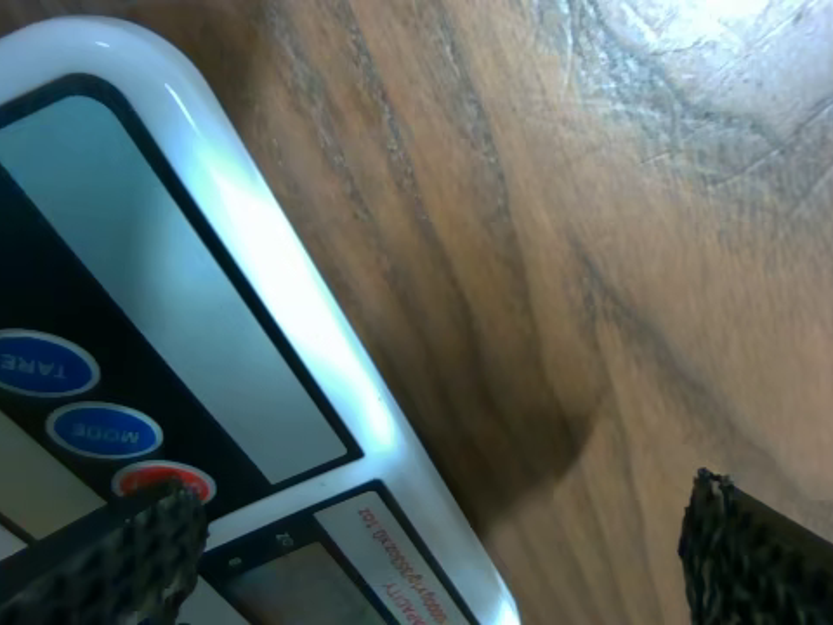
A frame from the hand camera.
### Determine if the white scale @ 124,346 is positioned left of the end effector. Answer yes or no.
Yes.

